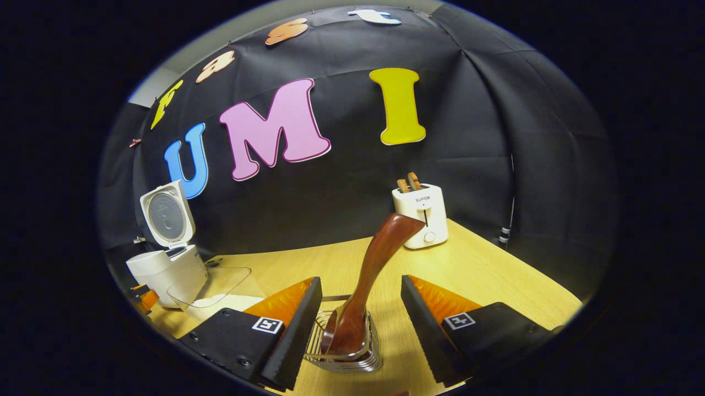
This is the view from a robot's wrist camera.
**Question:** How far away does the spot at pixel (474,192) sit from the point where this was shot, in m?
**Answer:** 0.508 metres

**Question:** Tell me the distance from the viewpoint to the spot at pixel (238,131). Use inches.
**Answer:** 17.6 inches

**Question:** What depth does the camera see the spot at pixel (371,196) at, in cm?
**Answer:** 56.9 centimetres

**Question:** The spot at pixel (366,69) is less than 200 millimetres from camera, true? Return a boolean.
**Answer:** false

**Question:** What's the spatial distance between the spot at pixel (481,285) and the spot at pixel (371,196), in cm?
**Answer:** 43.3 centimetres

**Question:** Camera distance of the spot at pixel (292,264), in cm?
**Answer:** 51.4 centimetres

